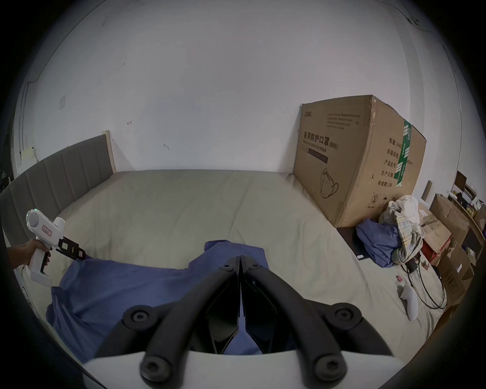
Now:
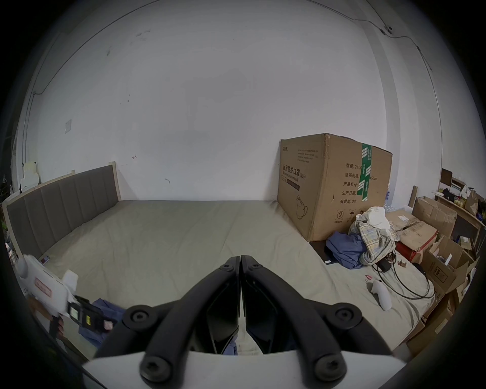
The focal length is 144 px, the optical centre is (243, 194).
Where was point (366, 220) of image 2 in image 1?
[400, 210]
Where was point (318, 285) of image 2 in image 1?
[352, 289]
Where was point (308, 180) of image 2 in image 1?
[341, 151]
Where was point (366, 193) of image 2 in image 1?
[402, 177]
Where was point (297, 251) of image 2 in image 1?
[325, 240]
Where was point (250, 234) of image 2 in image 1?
[266, 214]
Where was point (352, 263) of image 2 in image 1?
[386, 260]
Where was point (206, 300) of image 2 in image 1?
on the gripper
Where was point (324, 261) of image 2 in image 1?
[356, 256]
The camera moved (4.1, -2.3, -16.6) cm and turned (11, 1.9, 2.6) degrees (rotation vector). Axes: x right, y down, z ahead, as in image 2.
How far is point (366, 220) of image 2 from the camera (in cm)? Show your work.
In image 1: (400, 210)
Lens distortion: too large to triangulate
Estimated depth: about 51.4 cm
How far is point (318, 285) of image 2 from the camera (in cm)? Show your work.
In image 1: (352, 289)
Lens distortion: too large to triangulate
Estimated depth: about 37.7 cm
